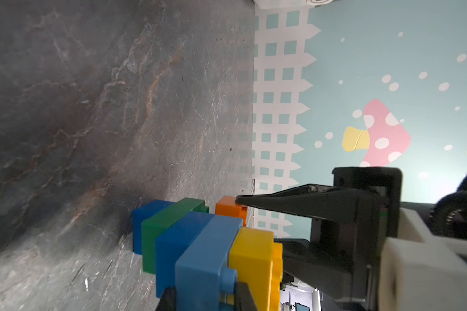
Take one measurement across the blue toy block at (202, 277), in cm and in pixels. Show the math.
True span ≈ 2.4 cm
Edges: (175, 274), (235, 281)
Apparent span = √((235 - 175)² + (281 - 274)²) = 60 px
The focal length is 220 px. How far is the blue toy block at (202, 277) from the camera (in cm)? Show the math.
Distance from the camera = focal length · true span / apparent span = 220 · 2.4 / 60 = 8.8 cm
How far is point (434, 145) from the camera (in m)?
0.559
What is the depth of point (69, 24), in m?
0.098
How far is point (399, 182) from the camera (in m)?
0.139
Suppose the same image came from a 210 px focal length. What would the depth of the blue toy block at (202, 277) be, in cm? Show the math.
Distance from the camera = focal length · true span / apparent span = 210 · 2.4 / 60 = 8.4 cm
